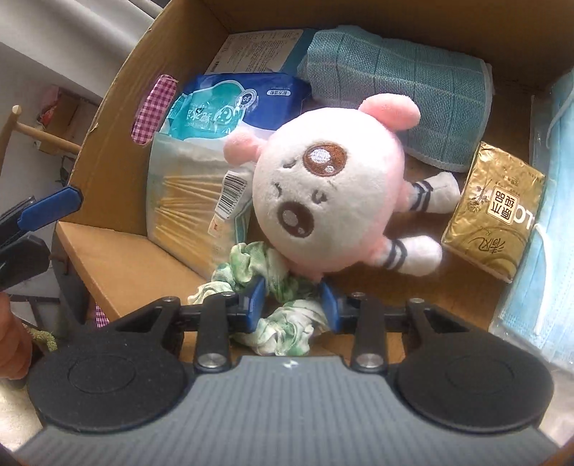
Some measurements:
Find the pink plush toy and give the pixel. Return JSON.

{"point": [330, 194]}

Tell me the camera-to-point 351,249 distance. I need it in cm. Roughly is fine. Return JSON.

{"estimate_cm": 13}

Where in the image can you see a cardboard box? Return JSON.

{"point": [118, 118]}

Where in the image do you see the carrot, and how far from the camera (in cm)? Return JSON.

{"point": null, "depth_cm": null}

